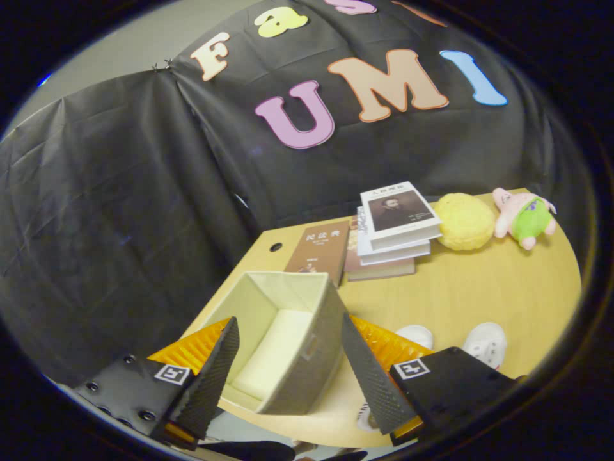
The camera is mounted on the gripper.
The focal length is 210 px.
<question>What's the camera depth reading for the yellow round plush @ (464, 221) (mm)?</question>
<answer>About 372 millimeters.</answer>
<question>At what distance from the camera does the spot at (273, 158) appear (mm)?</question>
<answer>Depth: 923 millimeters.</answer>
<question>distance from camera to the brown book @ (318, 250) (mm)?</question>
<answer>It's roughly 600 millimeters from the lens.</answer>
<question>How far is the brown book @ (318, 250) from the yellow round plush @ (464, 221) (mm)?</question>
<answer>I get 403 millimeters.</answer>
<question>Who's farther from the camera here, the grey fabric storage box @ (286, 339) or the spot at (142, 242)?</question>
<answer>It's the spot at (142, 242).</answer>
